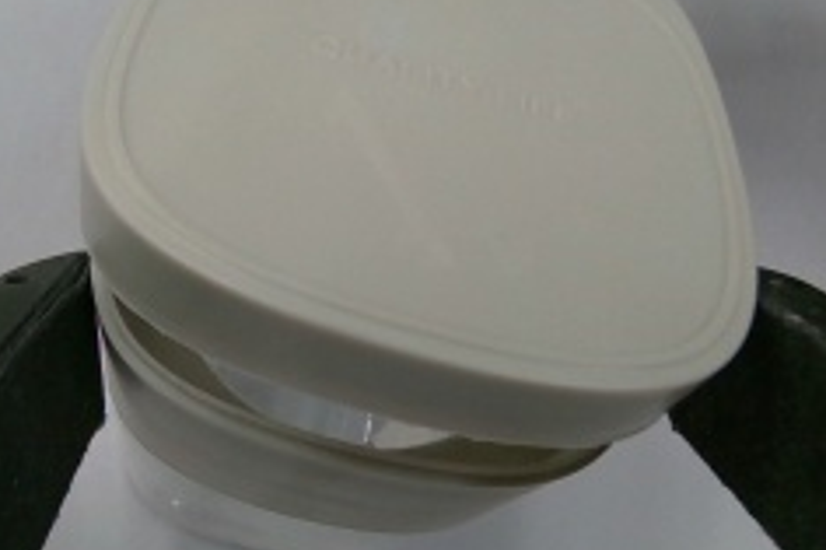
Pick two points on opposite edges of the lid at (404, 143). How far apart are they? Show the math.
Real size ≈ 6.9 cm
Edge pixels: (93, 81), (745, 211)
Size in the image = √((745 − 93)² + (211 − 81)²) = 665 px
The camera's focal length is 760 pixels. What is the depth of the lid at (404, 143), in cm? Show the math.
Distance = focal length × real size ÷ size in the image = 760 × 6.9 ÷ 665 = 7.9 cm
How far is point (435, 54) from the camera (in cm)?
8.4
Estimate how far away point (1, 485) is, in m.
0.07
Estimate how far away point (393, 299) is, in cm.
6.8
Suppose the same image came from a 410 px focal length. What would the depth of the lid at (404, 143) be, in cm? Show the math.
Distance = focal length × real size ÷ size in the image = 410 × 6.9 ÷ 665 = 4.3 cm
